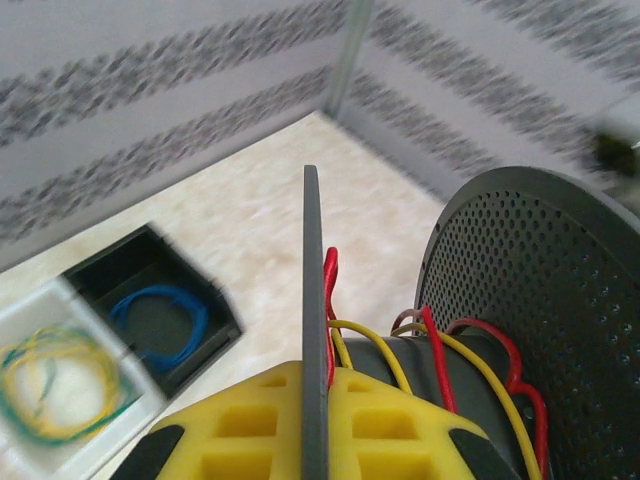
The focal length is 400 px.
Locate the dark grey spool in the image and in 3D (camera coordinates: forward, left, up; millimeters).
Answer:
(540,290), at (111, -65, -13)

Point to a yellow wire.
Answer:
[352, 326]

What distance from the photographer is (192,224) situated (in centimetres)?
60.9

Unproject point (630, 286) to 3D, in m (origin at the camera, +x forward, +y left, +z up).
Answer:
(0.085, -0.069, -0.009)

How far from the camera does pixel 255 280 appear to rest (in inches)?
22.73

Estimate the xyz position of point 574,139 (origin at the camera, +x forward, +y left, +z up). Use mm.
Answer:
(623, -418, 166)

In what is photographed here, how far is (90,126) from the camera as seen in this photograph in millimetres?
469

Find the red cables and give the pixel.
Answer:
(330, 275)

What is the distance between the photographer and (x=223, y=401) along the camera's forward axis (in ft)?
0.241

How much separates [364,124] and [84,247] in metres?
0.603

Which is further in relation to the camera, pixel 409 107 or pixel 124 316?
pixel 409 107

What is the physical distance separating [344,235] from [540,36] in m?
0.422

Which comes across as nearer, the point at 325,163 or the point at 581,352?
the point at 581,352

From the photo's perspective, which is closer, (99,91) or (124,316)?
(99,91)

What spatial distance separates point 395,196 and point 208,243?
1.202 ft

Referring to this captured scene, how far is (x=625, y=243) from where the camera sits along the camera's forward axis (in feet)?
0.280

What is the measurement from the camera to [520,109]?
0.652 m

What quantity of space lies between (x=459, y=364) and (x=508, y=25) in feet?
2.154

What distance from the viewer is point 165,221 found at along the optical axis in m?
0.601

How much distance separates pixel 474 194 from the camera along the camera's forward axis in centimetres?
14.6
